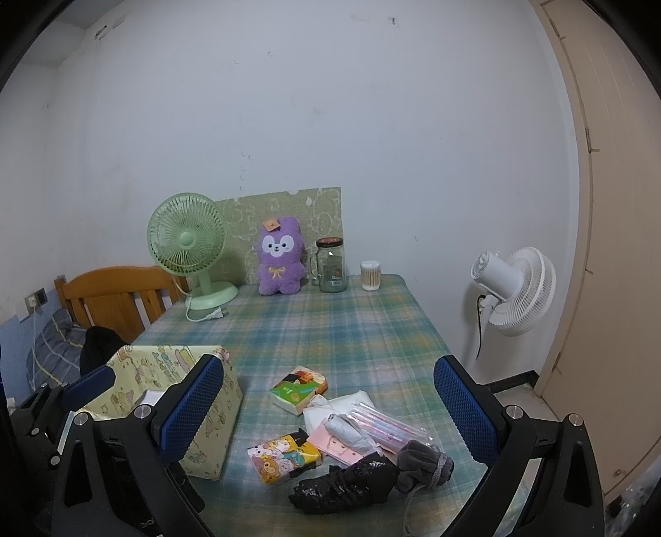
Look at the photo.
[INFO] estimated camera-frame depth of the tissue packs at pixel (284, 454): 0.230 meters
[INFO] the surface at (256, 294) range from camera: 0.717 meters
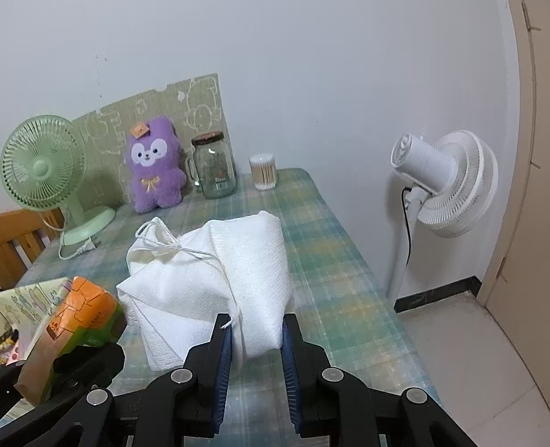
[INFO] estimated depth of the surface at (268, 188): 0.609 meters
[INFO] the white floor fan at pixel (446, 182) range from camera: 0.568 meters
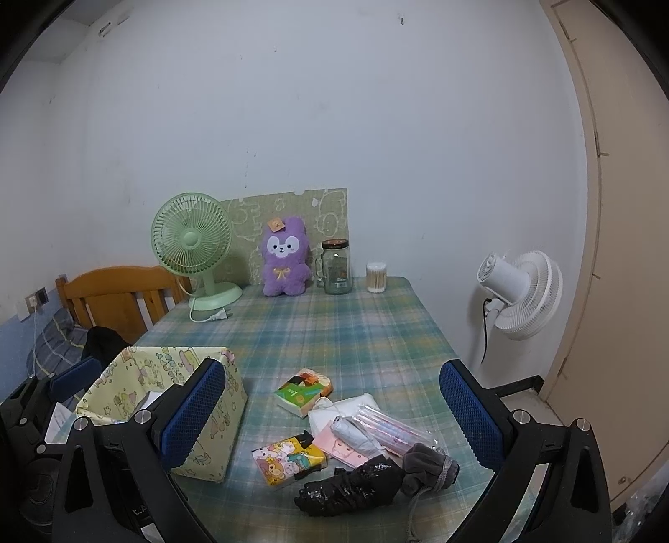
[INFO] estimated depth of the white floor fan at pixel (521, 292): 0.600 meters
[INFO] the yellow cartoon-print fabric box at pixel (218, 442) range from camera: 0.228 meters
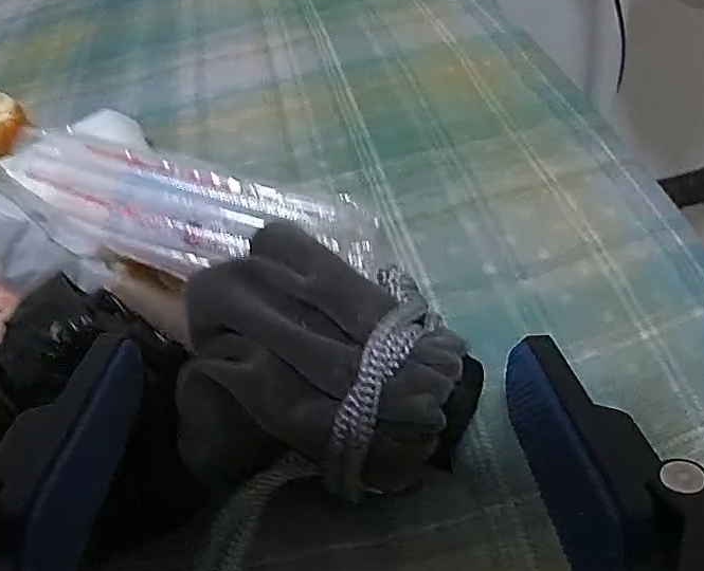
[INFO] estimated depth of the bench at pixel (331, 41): 0.275 meters
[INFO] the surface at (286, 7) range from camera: 0.306 meters
